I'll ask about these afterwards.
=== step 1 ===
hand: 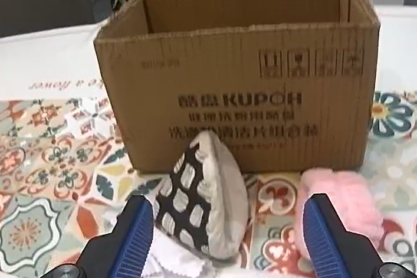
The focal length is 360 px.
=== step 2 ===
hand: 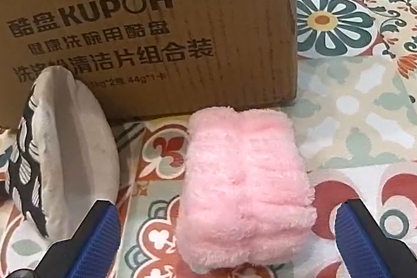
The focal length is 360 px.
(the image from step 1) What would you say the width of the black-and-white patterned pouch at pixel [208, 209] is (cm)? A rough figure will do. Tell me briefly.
About 8 cm, judging by the image.
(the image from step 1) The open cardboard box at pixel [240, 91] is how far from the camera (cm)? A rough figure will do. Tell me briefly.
Around 29 cm.
